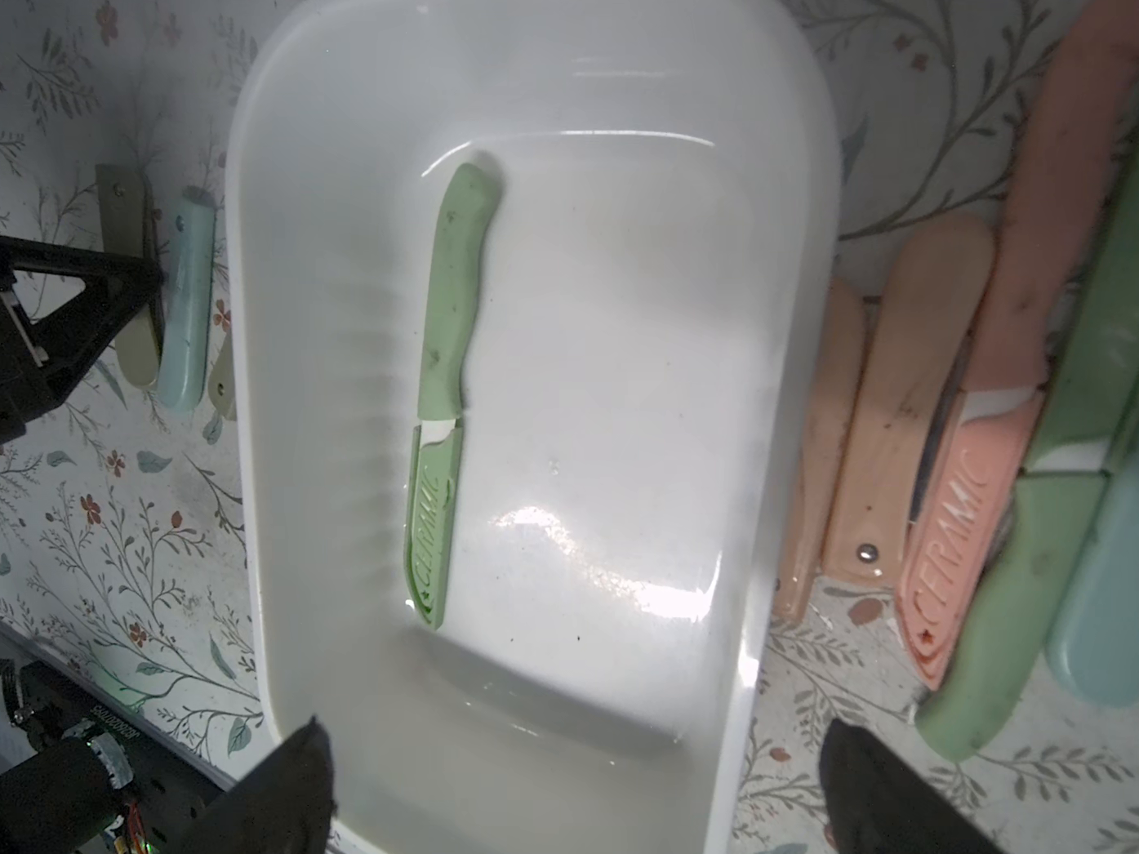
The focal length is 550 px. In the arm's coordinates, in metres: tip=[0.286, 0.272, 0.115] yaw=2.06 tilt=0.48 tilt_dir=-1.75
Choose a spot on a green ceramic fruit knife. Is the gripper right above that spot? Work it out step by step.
Green ceramic fruit knife: at (473, 193)
Spot straight below the gripper: (704, 552)
Gap right in the image ≈ -0.084 m
Gap up in the image ≈ 0.114 m
Image right, in the arm's axes = (cos(yaw), sin(yaw)) = (cos(2.06), sin(2.06)) = (-0.470, 0.883)
Image up, in the arm's axes = (-sin(yaw), cos(yaw)) = (-0.883, -0.470)
Move = gap right · image right + gap up · image up = -0.084 · (-0.470, 0.883) + 0.114 · (-0.883, -0.470) = (-0.061, -0.128) m
Target = tip + move = (0.286, 0.272) + (-0.061, -0.128) = (0.225, 0.144) m
Distance to move = √((-0.061)² + (-0.128)²) = 0.142 m
Lined up (within 0.02 m)? 0.142 ≥ 0.02, so no
